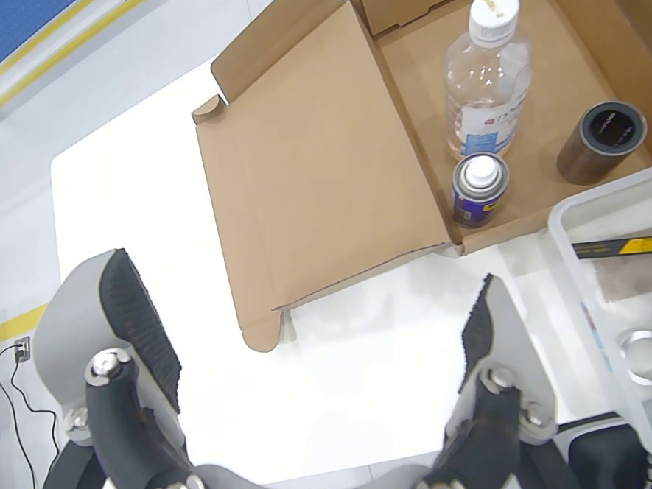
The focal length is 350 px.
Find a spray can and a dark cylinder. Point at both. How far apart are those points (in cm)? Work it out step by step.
Spray can: at (480, 189), depth ≈ 28.3 cm
Dark cylinder: at (602, 148), depth ≈ 28.3 cm
Difference in the image plane ≈ 11.1 cm
Depth difference = 28.3 - 28.3 = 0.0 cm
Total distance = √(difference in the image plane² + depth difference²) = √(11.1² + 0.0²) = 11.1 cm
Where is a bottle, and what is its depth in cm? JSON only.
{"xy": [488, 87], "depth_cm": 25.7}
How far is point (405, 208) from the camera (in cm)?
34.3
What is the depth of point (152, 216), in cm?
52.6
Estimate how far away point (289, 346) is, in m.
0.43
